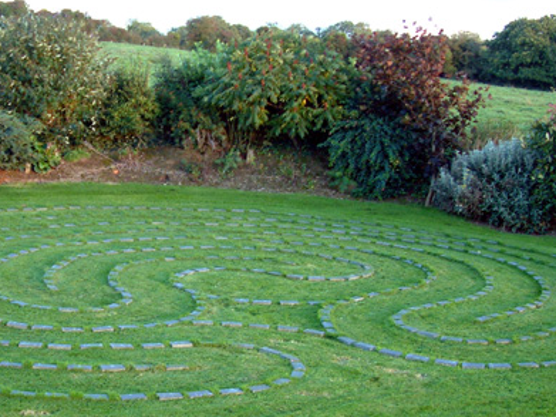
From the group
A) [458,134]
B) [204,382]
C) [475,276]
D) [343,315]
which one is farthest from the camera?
[458,134]

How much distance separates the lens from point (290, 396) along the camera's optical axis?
5938 mm

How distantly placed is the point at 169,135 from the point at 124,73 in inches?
67.2

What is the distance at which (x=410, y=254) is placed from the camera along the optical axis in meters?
11.3

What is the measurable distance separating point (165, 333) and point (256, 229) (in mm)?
5140

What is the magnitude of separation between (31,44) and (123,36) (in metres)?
28.7

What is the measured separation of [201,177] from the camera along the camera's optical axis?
54.1 feet

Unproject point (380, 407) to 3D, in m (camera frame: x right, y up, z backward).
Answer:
(0.74, -1.44, -5.81)

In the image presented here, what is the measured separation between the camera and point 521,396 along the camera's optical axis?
6258mm

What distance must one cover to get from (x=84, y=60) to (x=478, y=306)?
10.5 meters

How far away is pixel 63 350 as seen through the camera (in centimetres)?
658

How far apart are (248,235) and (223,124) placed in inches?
235

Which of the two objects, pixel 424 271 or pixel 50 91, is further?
pixel 50 91

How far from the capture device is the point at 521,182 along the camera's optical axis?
13643 mm

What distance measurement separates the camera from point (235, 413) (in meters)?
5.51

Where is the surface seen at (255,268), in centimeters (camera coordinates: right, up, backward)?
(-29, -75, -989)

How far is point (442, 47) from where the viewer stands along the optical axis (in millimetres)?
15670

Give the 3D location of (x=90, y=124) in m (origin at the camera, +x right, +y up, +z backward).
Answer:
(-4.14, 1.86, -17.17)

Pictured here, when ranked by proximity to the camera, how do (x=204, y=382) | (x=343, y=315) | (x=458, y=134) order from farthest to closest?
(x=458, y=134) > (x=343, y=315) > (x=204, y=382)

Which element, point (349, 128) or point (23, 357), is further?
point (349, 128)

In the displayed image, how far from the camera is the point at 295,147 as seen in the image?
17760mm

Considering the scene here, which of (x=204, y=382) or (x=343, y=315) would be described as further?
(x=343, y=315)

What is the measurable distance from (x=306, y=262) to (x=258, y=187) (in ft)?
19.7
